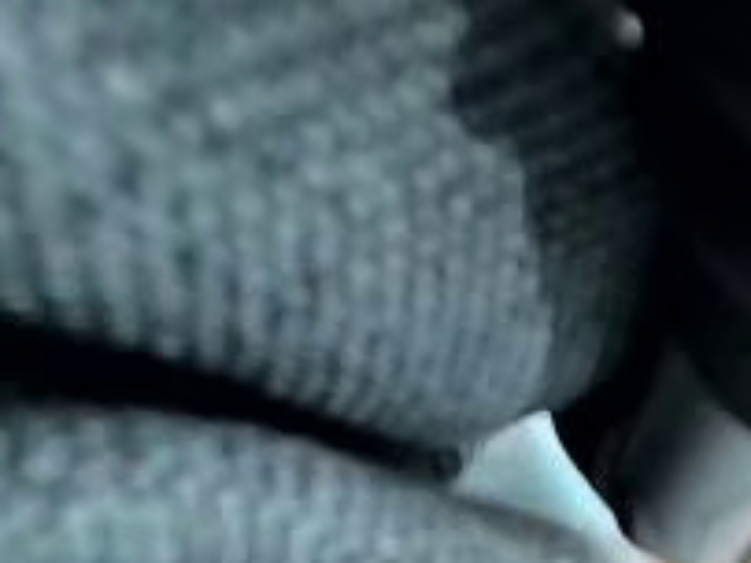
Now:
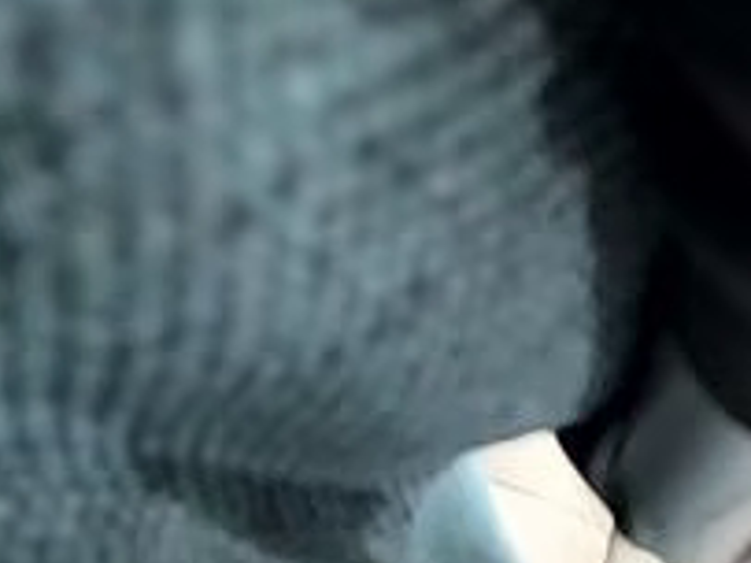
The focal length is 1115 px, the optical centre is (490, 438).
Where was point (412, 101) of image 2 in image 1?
moved
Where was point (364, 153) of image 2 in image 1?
moved
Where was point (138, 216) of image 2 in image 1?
moved
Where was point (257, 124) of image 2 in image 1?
moved
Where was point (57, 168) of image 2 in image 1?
moved
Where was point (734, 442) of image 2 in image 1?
on the gripper
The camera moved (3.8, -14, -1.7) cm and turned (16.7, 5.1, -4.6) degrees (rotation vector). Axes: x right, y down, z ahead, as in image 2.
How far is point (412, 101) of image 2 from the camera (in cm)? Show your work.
Same point in image 1: it moved, so can't triangulate
Estimated depth ≈ 6.2 cm
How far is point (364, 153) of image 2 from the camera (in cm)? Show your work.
Same point in image 1: it moved, so can't triangulate
Estimated depth ≈ 6.1 cm
